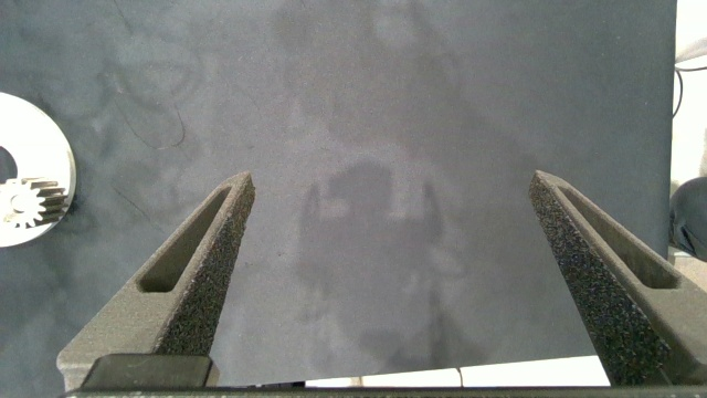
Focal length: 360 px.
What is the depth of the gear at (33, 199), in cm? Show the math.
Real span ≈ 4.2 cm
Edges: (33, 178), (33, 227)
Span in the image = 227 − 178 = 49 px
Distance = focal length × real span ÷ span in the image = 360 × 4.2 ÷ 49 = 30.9 cm
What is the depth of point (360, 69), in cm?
32.6
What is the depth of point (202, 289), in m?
0.09
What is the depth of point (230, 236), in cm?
10.5
